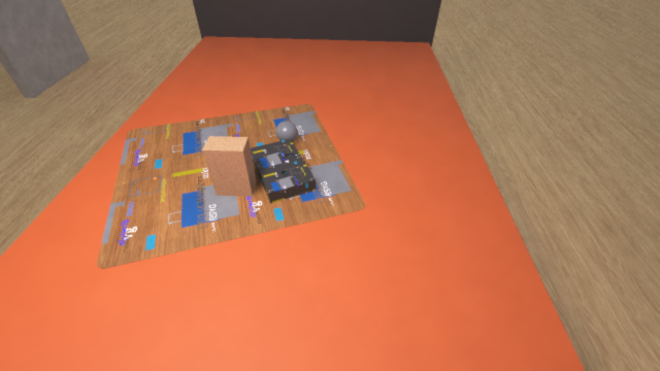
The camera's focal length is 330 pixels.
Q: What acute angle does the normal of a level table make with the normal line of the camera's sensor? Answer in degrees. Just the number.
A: 47
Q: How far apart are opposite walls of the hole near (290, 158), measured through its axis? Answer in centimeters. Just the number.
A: 3
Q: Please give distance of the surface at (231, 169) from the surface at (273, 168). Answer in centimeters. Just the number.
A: 8
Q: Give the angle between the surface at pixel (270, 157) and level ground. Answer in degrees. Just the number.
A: 0
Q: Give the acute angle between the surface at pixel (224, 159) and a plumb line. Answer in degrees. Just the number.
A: 0
